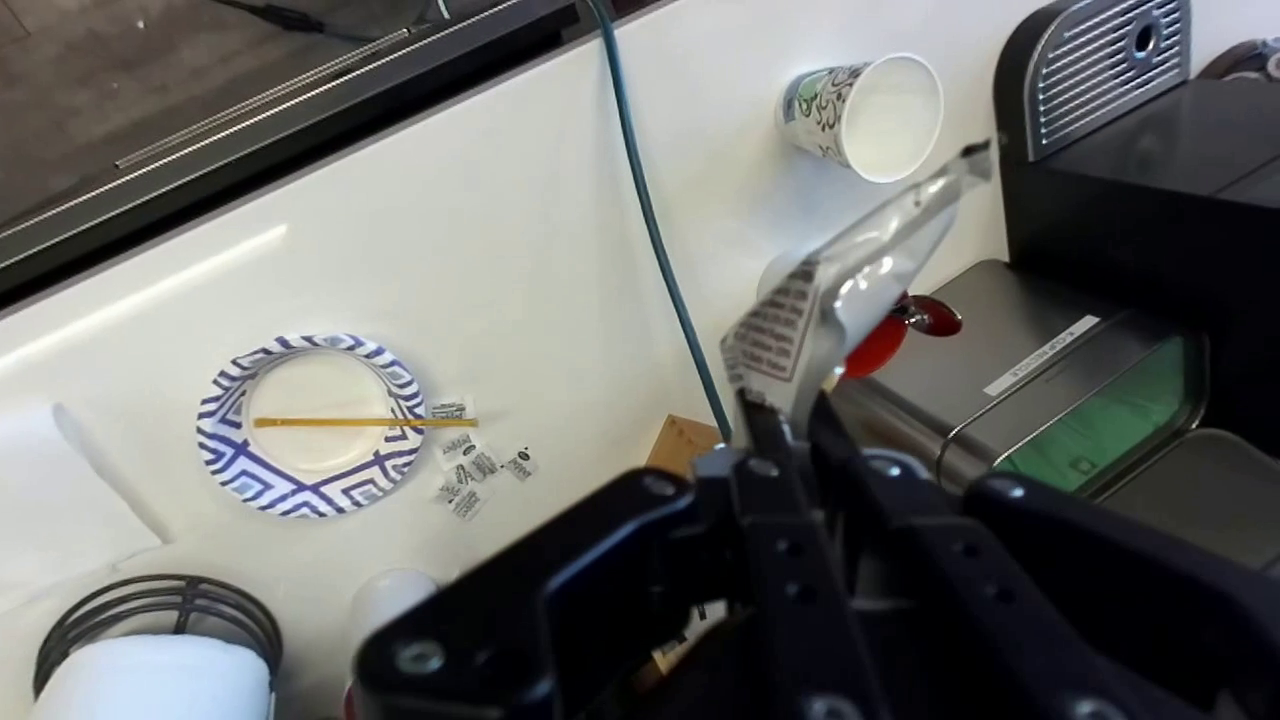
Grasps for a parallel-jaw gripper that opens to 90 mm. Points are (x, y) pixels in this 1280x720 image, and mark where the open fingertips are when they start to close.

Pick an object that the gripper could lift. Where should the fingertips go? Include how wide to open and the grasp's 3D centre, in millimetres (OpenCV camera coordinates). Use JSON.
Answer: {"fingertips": [[831, 176], [858, 47]], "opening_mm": 90, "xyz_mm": [145, -182, 536]}

